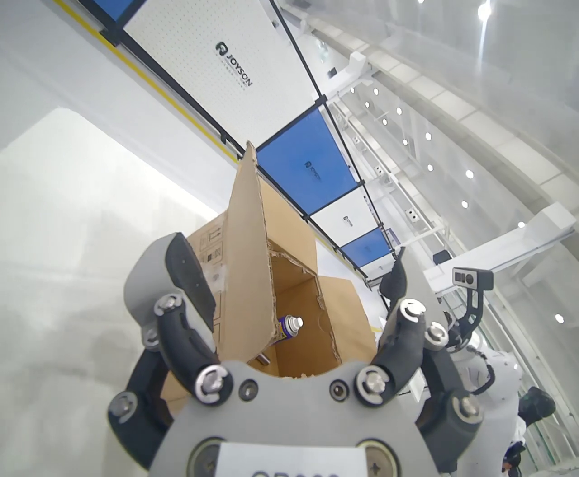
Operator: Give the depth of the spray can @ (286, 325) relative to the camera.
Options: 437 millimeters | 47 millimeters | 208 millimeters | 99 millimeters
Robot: 437 millimeters
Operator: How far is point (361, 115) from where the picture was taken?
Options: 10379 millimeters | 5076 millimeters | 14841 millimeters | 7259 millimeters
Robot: 10379 millimeters
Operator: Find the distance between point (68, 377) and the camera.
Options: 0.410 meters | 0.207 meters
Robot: 0.207 meters
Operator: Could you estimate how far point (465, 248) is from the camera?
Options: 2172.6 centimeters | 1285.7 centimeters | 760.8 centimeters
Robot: 760.8 centimeters
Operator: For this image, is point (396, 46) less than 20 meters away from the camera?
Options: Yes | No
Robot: Yes
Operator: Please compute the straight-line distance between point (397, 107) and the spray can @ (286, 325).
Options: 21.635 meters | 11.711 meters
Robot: 11.711 meters
